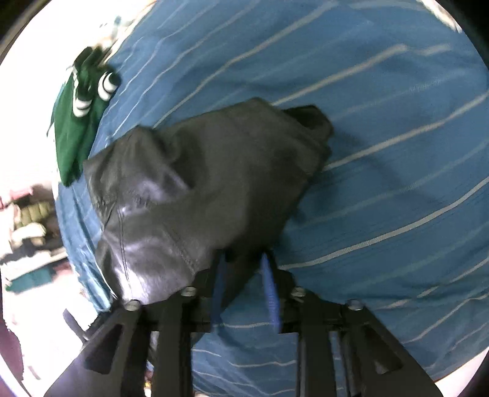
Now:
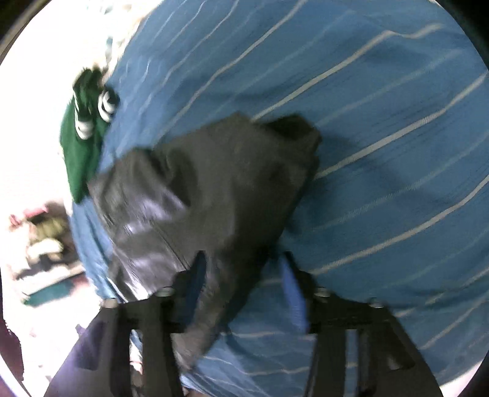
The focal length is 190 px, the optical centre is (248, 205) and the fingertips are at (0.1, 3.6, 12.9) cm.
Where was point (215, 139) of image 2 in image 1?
[230, 120]
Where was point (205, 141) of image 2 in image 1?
[219, 122]
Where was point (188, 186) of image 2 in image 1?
[194, 168]
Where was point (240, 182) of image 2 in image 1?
[254, 165]
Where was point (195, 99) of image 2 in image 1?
[205, 84]
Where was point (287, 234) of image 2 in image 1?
[291, 223]
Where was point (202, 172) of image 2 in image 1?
[212, 153]
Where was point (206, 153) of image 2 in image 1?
[217, 136]
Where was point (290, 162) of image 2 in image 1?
[306, 149]
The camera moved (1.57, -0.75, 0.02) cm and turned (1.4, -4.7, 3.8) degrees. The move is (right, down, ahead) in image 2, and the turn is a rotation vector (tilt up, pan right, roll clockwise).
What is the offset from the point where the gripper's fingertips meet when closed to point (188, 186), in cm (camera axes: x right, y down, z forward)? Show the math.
In image 1: (194, 168)
Lens distortion: small
With the camera's turn undone = (194, 168) rotated by (-1.4, 4.7, -3.8) degrees = (209, 177)
Disparity in x = 209 − 188 = 21 px
Pixels from centre = 209 − 248 = -39 px
Depth = (focal length × move right − pixels from centre × move ahead) / disparity = (190 × 1.57 − (-39) × 0.02) / 21 = (298.3 − (-0.78)) / 21 = 299.08 / 21 = 14.2 cm
Right of the camera = (x − centre x) × depth / focal length = (188 − 248) × 14.2 / 190 = -4.5 cm
Down from the camera = (y − centre y) × depth / focal length = (186 − 205) × 14.2 / 190 = -1.4 cm
From the fingertips = (right, down, depth) − fingertips = (-4.5, -1.4, 14.2) − (0.1, 3.6, 12.9) = (-4.6, -5.0, 1.3) cm
Is that point where the fingertips would close? no
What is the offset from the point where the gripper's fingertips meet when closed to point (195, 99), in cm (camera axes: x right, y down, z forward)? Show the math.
In image 1: (205, 84)
Lens distortion: significant, but it mostly cancels in the depth
With the camera's turn undone = (205, 84) rotated by (-1.4, 4.7, -3.8) degrees = (214, 95)
Disparity in x = 214 − 195 = 19 px
Pixels from centre = 214 − 248 = -34 px
Depth = (focal length × move right − pixels from centre × move ahead) / disparity = (190 × 1.57 − (-34) × 0.02) / 19 = (298.3 − (-0.68)) / 19 = 298.98 / 19 = 15.7 cm
Right of the camera ≈ -5.1 cm
Down from the camera ≈ -10.3 cm
From the fingertips = (right, down, depth) − fingertips = (-5.1, -10.3, 15.7) − (0.1, 3.6, 12.9) = (-5.2, -13.9, 2.8) cm
Is that point where the fingertips would close? no
